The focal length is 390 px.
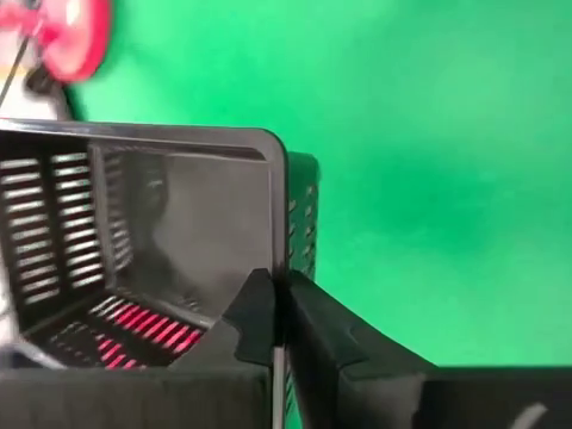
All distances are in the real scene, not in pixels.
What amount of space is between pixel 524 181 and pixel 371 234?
10.0 centimetres

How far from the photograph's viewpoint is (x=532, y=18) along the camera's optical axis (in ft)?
0.73

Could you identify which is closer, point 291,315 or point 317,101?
point 291,315

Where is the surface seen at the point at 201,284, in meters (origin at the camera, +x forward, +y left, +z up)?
(0.186, 0.041, -0.034)

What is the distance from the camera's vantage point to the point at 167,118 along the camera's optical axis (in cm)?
42.0

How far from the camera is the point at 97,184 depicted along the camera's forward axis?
19.9 cm

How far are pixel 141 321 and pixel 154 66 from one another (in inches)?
12.95

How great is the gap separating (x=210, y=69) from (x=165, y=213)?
0.778 feet

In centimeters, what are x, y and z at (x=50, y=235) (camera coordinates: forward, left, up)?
(19.1, 12.3, -1.1)

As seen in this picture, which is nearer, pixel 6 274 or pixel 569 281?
pixel 6 274

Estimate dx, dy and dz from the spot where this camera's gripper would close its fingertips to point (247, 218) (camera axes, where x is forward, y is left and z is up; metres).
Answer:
(0.050, 0.016, 0.018)

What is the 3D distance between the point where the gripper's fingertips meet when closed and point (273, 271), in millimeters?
13

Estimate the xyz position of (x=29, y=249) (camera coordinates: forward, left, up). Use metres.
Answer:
(0.185, 0.131, -0.018)

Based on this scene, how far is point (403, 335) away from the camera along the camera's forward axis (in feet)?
0.93

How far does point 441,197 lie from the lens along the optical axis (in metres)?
0.26

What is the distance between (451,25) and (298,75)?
114 millimetres

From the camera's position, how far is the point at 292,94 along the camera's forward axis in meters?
0.32

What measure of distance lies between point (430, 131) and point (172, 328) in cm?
20.0

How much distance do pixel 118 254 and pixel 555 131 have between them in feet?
0.82

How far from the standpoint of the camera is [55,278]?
19.8cm

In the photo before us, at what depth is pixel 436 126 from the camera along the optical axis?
0.846 ft

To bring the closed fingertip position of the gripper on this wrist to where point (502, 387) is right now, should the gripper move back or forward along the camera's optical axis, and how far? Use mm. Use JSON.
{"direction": "back", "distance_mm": 73}

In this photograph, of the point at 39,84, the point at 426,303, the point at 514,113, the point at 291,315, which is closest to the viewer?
the point at 291,315

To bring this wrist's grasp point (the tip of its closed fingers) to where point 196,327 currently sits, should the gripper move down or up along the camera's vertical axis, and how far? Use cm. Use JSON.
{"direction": "down", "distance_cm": 3.7}

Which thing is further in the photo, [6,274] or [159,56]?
[159,56]

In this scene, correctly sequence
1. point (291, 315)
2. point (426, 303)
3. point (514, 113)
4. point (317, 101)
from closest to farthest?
point (291, 315) < point (514, 113) < point (426, 303) < point (317, 101)

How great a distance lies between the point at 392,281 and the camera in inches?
11.23
